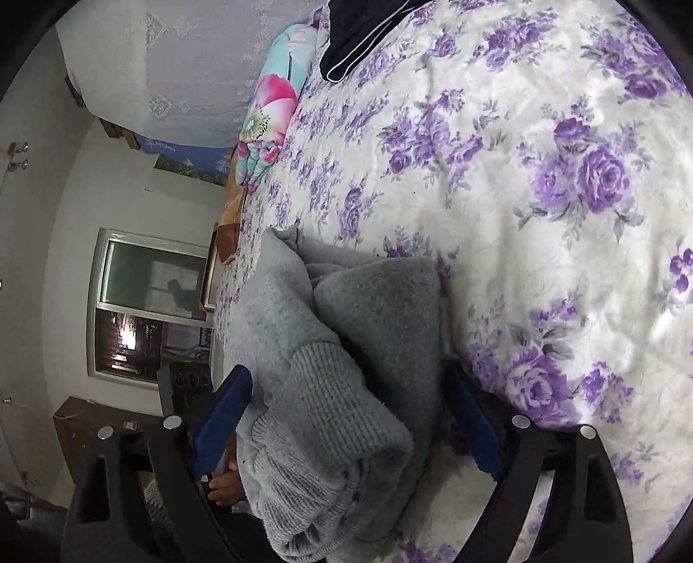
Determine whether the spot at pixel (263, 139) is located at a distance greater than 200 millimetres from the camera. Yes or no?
Yes.

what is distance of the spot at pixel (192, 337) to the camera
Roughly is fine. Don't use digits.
Two thousand seventy-six millimetres.

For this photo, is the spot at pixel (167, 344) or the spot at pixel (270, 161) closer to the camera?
The spot at pixel (270, 161).

